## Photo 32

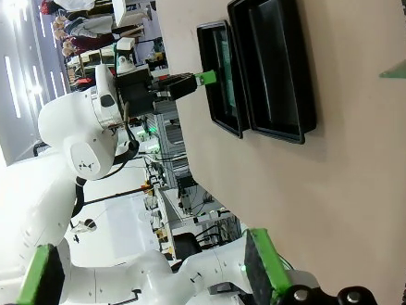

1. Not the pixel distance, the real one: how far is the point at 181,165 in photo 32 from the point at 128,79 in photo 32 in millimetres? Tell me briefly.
It's about 2189 mm.
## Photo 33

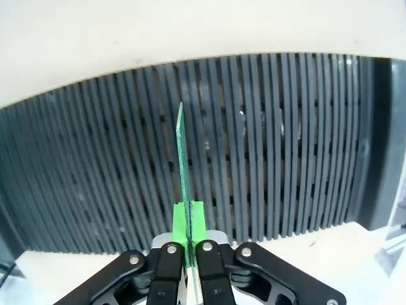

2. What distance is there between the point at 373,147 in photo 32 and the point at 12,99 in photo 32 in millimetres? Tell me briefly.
My estimate is 4965 mm.
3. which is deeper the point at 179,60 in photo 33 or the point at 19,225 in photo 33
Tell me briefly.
That's the point at 19,225 in photo 33.
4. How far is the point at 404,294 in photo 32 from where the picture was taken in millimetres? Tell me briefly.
Maybe 249 mm.
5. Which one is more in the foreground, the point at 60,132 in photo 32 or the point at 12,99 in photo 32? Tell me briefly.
The point at 60,132 in photo 32, it seems.
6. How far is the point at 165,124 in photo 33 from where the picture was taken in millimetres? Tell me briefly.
I'd estimate 182 mm.
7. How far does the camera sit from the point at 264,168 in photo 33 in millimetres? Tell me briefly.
I'd say 198 mm.
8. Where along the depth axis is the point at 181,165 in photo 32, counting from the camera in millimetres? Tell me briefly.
Around 2767 mm.
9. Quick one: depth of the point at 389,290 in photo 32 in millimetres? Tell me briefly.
Somewhere near 295 mm.
